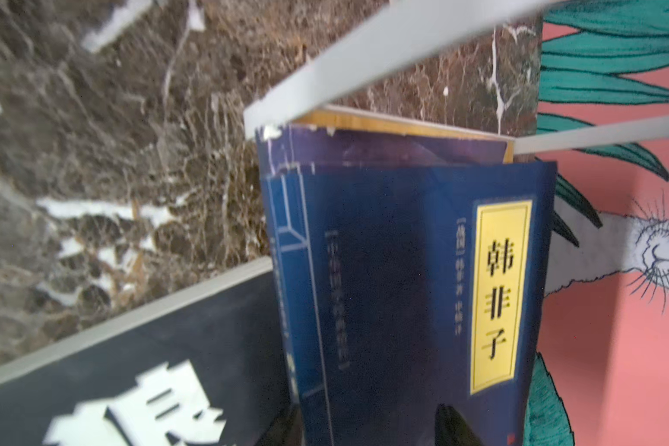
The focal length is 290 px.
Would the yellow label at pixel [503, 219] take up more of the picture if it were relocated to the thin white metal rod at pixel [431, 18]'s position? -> yes
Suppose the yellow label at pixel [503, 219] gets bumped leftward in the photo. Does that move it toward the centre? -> yes
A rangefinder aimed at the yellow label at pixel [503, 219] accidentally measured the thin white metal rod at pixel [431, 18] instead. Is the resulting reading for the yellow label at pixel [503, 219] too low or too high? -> too low
